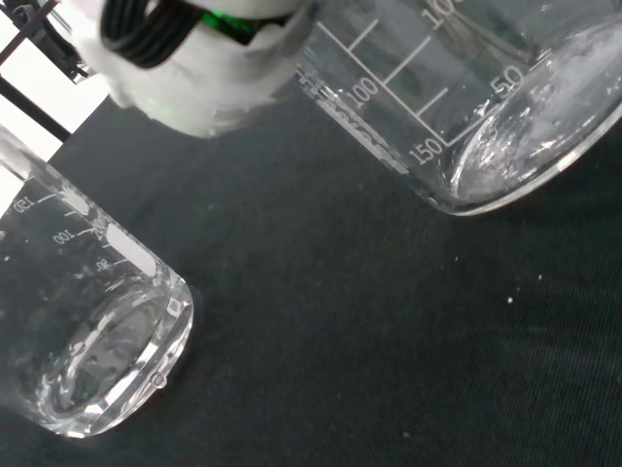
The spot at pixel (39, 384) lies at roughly 17.9cm from the camera.
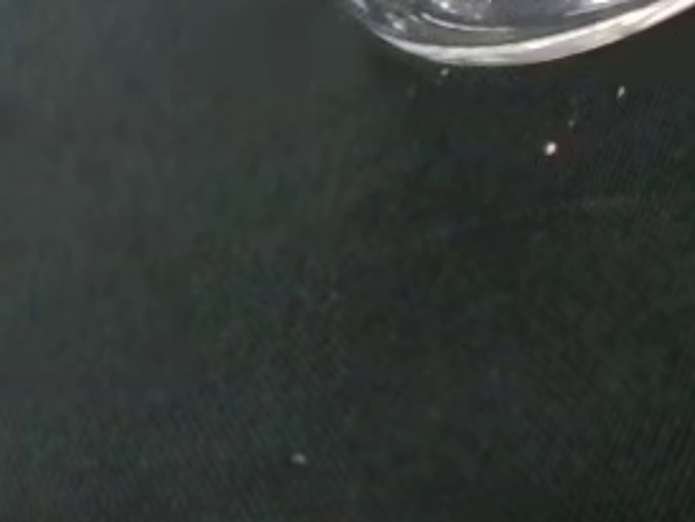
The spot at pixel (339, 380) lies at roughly 14.4cm from the camera.
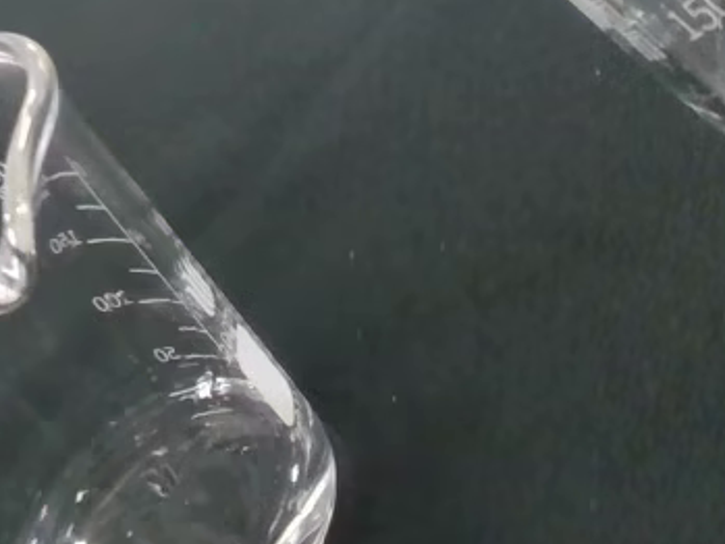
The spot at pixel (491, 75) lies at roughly 32.2cm from the camera.
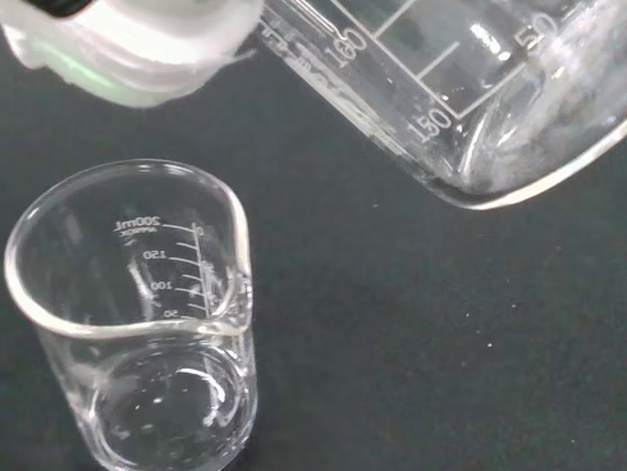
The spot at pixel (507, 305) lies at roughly 33.5cm from the camera.
